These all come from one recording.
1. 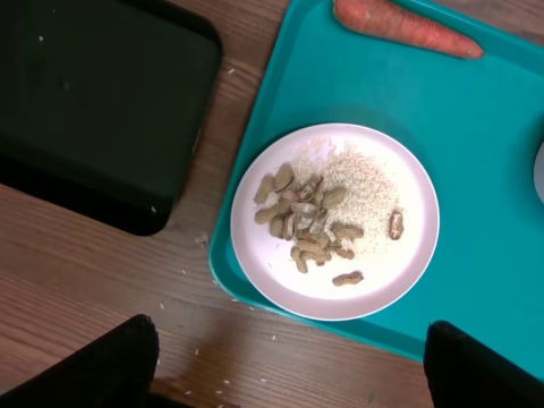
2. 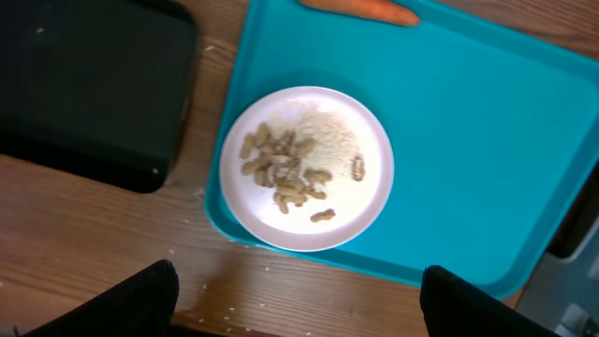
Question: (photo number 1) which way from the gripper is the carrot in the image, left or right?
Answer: right

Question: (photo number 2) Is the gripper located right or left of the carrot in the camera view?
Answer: left

